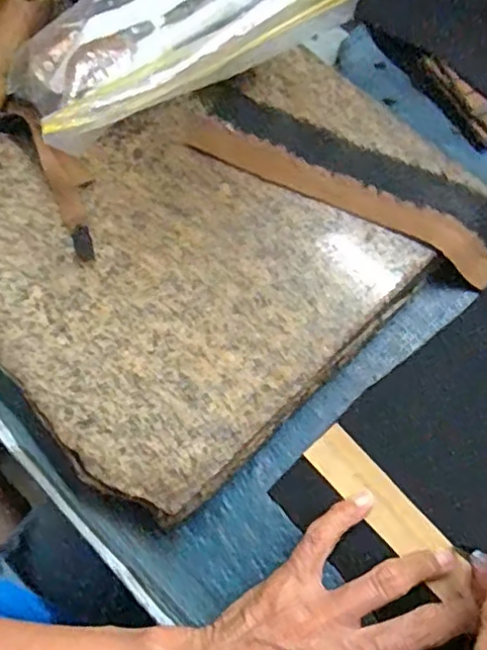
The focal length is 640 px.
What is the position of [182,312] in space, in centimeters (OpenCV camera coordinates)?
(-3.3, -0.6, 34.7)

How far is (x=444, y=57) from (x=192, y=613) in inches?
14.23

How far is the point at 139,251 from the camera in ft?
1.19

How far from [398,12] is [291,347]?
0.24 metres

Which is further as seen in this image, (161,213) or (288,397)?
(161,213)

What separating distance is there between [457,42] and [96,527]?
0.36 metres

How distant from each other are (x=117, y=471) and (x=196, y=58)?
19.7cm

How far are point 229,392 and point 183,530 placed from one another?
0.08 metres

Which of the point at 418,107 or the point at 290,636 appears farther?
the point at 418,107

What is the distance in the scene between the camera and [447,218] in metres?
0.35

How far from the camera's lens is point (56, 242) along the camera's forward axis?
0.37m

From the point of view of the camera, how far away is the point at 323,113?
1.268ft

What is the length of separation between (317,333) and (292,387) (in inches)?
1.30

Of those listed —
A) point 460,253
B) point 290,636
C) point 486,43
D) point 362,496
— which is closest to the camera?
point 290,636

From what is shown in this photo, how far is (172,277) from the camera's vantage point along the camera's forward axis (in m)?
0.35

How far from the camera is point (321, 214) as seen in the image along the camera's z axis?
362 millimetres

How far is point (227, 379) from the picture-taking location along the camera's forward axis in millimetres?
330

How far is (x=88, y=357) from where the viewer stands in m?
0.34

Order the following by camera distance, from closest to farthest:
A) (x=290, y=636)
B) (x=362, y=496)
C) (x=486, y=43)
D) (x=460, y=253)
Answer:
1. (x=290, y=636)
2. (x=362, y=496)
3. (x=460, y=253)
4. (x=486, y=43)

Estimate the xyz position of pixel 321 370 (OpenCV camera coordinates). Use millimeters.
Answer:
(41, 24, 331)

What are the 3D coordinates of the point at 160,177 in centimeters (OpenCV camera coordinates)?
(-4.7, -8.3, 37.8)

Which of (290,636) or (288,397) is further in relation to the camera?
(288,397)

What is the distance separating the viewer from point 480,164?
0.40m
